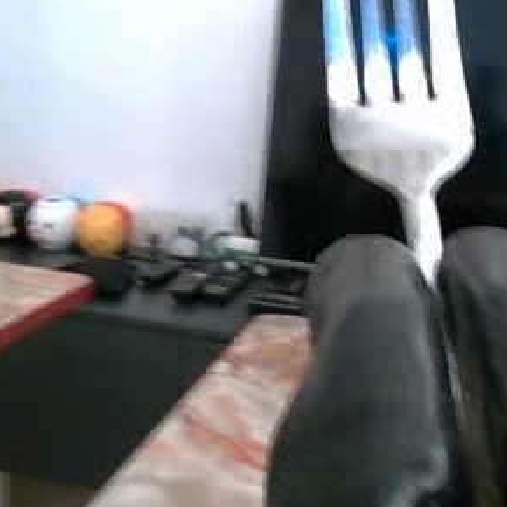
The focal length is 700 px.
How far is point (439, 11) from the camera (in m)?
0.122
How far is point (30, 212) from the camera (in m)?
1.530
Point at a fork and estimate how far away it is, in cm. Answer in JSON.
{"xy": [406, 140], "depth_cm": 11.8}
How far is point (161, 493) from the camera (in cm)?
42.5
